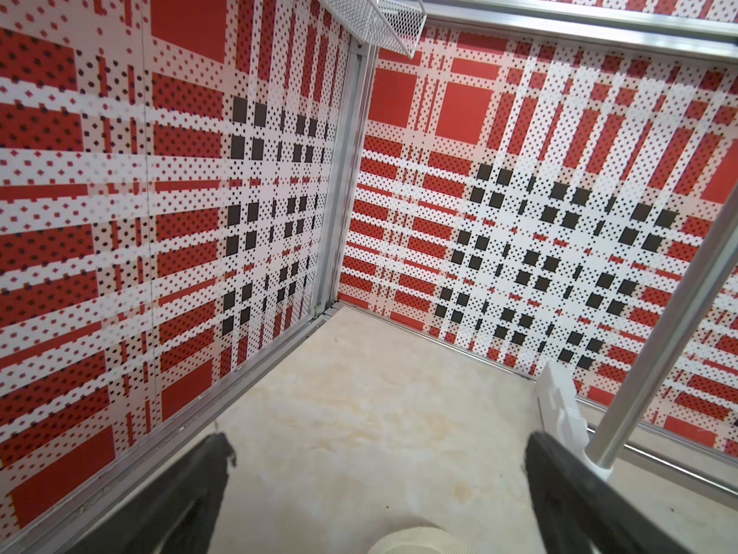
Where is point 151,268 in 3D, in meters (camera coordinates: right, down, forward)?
(-0.193, -0.007, 0.280)

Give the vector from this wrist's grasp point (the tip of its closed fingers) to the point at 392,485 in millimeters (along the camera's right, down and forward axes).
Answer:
(20, 133, 197)

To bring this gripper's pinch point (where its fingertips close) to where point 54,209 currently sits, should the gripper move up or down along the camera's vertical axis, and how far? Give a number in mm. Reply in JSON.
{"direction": "up", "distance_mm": 90}

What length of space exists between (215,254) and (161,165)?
0.10 meters

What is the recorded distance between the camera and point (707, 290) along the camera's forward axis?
0.22 metres

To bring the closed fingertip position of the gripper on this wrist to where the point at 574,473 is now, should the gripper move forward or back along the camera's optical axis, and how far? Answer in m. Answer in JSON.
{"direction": "back", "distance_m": 0.023}

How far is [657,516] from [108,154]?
58.8 cm

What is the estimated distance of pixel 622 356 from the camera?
0.50m

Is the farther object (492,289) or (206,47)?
(492,289)

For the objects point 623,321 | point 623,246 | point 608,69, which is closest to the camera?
point 608,69

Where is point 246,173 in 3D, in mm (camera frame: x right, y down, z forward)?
(-137, -108, 349)

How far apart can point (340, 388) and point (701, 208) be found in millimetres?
525

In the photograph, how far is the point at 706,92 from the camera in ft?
1.21

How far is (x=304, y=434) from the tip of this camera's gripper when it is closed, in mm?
256

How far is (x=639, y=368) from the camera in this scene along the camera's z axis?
0.843ft

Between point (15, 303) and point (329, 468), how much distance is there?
258mm

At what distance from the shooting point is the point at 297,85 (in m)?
0.38

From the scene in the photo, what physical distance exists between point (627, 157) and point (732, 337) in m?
0.29

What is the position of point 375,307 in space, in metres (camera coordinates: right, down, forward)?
(0.014, 0.057, 0.615)

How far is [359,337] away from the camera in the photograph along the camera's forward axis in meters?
0.49

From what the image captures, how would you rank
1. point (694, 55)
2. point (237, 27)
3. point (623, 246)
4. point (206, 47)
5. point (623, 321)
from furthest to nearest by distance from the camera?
point (623, 321) > point (623, 246) > point (694, 55) > point (237, 27) > point (206, 47)

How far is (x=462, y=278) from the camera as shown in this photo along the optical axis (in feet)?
1.78

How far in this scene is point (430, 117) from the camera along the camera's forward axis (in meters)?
0.48

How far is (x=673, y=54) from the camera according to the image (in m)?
0.35

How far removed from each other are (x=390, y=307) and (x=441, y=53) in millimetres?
397

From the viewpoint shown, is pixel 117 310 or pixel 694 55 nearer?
pixel 117 310

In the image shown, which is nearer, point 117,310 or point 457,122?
point 117,310
